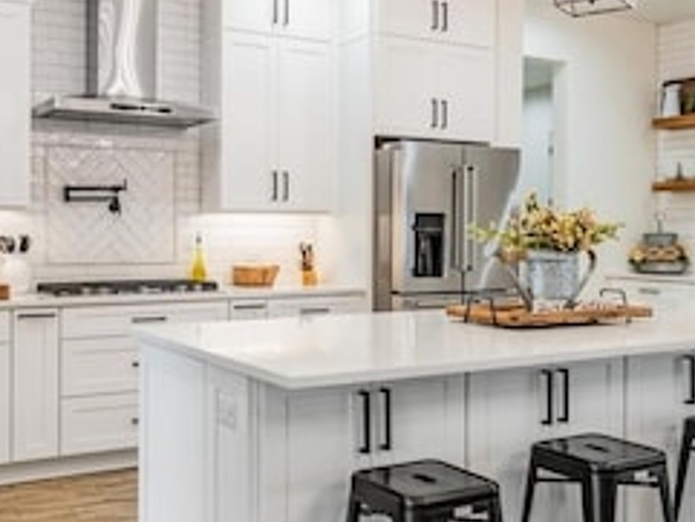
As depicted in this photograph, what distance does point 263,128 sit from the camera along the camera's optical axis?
572 cm

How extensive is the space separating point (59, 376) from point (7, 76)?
1.58m

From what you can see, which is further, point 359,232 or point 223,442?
point 359,232

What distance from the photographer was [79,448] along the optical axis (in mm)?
4925

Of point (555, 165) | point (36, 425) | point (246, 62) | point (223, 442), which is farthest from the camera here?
point (555, 165)

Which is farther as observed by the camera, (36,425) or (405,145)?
(405,145)

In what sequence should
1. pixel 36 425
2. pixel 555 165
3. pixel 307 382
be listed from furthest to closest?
1. pixel 555 165
2. pixel 36 425
3. pixel 307 382

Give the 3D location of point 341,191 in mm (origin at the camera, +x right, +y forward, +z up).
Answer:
(-37, 5954, 436)

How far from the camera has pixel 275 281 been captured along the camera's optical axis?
602 centimetres

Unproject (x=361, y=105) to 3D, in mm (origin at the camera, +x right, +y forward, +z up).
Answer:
(88, 5801, 955)

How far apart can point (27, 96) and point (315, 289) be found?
1938 mm

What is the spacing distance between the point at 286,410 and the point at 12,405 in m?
2.67

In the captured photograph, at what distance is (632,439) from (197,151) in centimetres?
349

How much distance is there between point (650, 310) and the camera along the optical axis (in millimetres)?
3924

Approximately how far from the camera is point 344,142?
5949mm

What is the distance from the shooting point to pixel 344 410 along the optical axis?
2662 mm

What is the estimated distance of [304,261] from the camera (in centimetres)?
610

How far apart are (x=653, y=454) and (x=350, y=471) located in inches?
35.5

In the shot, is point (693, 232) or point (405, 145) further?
point (693, 232)

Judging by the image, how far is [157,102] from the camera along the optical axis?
530 cm

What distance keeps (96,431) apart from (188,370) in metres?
2.28

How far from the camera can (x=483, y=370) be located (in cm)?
274

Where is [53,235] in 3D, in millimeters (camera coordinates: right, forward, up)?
(-1695, 5469, 150)
